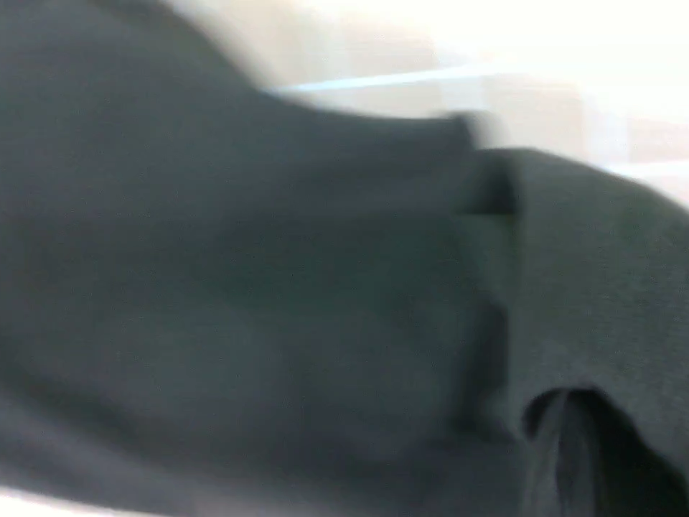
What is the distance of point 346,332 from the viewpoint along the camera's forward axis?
0.525ft

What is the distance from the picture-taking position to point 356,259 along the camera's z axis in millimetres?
161

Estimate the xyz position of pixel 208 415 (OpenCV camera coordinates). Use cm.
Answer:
(-3.4, 3.9, 16.6)

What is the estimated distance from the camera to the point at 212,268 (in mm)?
167

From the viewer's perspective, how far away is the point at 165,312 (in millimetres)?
169

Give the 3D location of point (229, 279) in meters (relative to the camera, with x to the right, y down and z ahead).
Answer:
(-0.029, 0.005, 0.167)

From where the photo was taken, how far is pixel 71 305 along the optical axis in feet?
0.574

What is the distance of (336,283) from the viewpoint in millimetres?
162

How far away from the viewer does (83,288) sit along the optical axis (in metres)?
0.174

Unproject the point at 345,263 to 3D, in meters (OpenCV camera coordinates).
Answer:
(0.000, 0.001, 0.161)

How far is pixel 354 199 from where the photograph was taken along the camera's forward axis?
0.160 m

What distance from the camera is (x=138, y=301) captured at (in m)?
0.172
